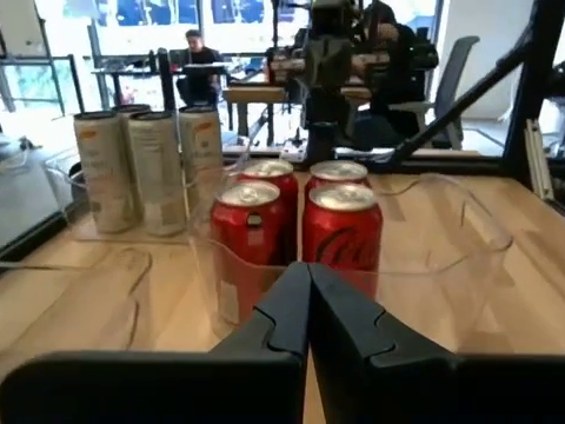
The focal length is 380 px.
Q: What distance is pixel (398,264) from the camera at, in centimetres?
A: Somewhere near 45.1 cm.
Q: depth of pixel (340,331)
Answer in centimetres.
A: Maybe 7.2 cm.
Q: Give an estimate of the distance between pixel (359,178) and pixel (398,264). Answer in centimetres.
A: About 14.9 cm.
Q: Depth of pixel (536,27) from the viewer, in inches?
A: About 25.4 in from the camera.
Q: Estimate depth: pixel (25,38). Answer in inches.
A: The camera is 145.7 in from pixel (25,38).
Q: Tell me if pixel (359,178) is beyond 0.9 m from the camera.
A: No.
